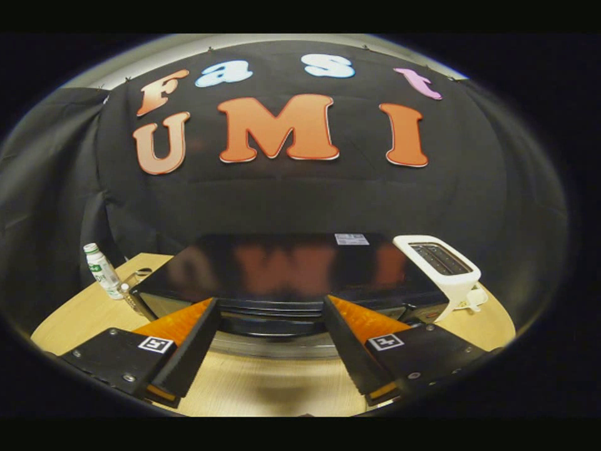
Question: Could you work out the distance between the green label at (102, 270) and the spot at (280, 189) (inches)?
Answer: 24.7

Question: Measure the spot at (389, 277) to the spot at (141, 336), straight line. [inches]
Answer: 10.4

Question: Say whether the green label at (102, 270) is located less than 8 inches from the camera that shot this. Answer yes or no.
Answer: no

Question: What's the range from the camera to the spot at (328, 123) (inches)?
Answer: 22.4

